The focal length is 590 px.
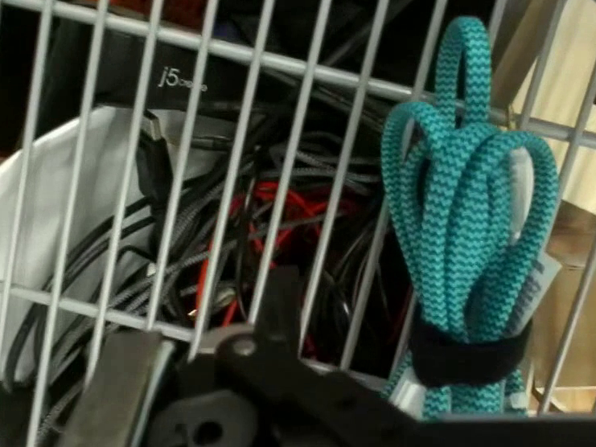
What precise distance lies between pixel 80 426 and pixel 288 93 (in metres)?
0.216

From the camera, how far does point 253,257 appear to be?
358 millimetres

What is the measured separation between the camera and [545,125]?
0.208 m

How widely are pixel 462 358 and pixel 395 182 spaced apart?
5.9cm

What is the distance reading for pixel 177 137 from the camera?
308 millimetres

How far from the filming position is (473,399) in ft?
0.576

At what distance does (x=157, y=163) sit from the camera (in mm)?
306

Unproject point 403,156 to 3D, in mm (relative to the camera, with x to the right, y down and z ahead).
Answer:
(34, -22, 190)

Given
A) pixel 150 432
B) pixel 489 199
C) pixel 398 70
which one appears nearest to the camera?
pixel 150 432

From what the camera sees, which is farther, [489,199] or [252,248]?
[252,248]

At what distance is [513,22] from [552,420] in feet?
1.601

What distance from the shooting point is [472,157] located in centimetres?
16.5

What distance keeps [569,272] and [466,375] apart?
303mm

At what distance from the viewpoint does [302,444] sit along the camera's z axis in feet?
0.310

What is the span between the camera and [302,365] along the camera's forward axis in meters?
0.111

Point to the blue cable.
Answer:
(464, 209)

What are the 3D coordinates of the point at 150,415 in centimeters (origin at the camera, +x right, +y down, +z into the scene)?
(-2.4, 3.2, 10.1)
